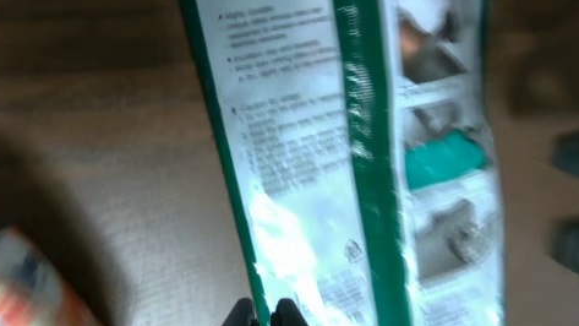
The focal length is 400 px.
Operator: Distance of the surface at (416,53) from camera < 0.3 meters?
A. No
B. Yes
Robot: B
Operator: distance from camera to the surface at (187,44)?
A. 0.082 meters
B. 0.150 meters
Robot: B
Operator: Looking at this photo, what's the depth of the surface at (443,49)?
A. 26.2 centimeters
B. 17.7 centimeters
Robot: B
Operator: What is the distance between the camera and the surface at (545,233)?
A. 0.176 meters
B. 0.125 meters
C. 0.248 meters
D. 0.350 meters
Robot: C
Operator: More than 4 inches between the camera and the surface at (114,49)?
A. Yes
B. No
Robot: A
